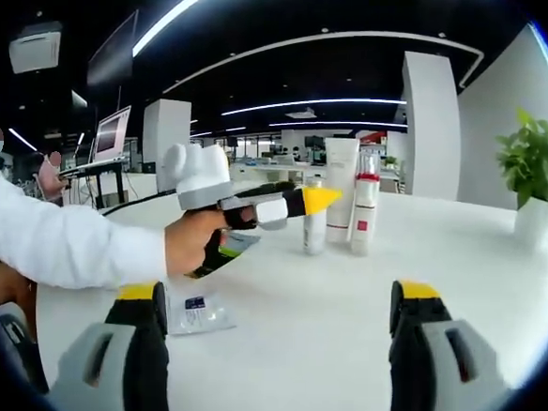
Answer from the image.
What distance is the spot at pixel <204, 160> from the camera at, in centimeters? ~19.2 cm
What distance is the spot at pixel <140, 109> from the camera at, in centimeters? ~420.0 cm
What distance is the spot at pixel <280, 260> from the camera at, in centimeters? ~29.2 cm
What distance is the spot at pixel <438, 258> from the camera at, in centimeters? ~24.6 cm
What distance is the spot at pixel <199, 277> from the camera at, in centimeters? ~23.7 cm
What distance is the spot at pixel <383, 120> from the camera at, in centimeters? ~421.7 cm
